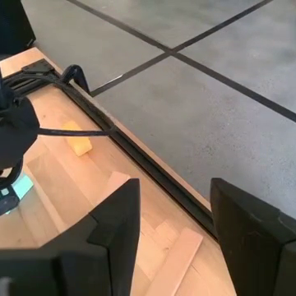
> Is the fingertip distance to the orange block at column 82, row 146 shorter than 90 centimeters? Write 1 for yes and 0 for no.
1
